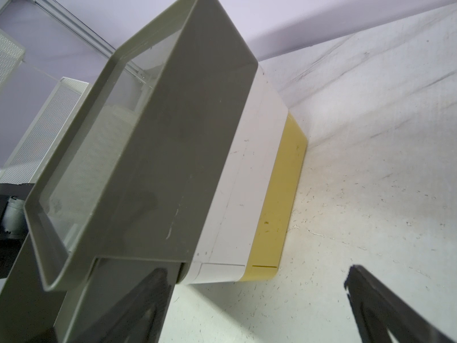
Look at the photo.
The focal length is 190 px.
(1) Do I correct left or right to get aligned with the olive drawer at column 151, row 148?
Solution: left
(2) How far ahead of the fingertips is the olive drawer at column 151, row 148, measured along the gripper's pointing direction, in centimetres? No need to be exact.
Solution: 4 centimeters
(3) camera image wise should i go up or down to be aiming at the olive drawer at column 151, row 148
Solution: up
